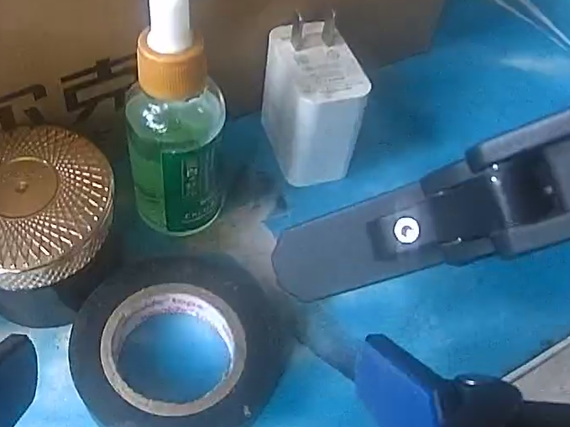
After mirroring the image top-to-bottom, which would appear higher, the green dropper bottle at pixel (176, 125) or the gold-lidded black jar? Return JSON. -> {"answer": "the gold-lidded black jar"}
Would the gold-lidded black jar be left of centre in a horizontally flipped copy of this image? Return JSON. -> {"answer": "no"}
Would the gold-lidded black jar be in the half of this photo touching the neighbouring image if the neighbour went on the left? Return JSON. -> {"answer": "yes"}
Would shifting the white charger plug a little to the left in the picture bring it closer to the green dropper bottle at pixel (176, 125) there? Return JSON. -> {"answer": "yes"}
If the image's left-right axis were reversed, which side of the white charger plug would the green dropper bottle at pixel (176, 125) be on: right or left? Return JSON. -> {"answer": "right"}
